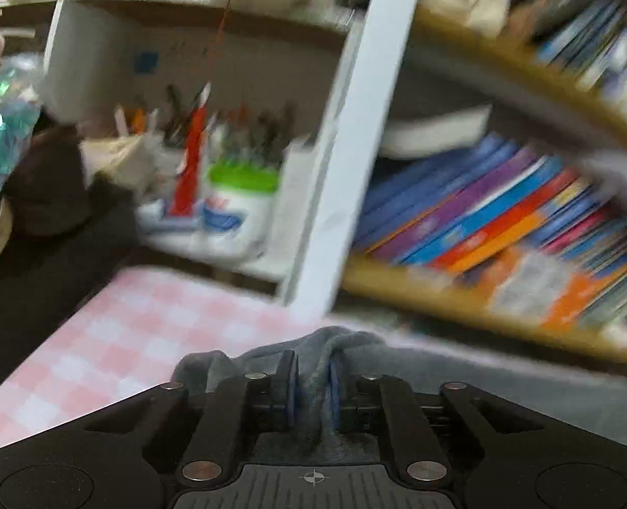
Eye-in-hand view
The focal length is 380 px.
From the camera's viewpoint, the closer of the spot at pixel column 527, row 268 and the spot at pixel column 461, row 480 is the spot at pixel column 461, row 480.
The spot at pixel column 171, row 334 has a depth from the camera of 0.298 metres.
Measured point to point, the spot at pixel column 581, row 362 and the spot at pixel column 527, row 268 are 0.211 metres apart.
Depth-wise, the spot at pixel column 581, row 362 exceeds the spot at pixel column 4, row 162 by 0.254 metres.
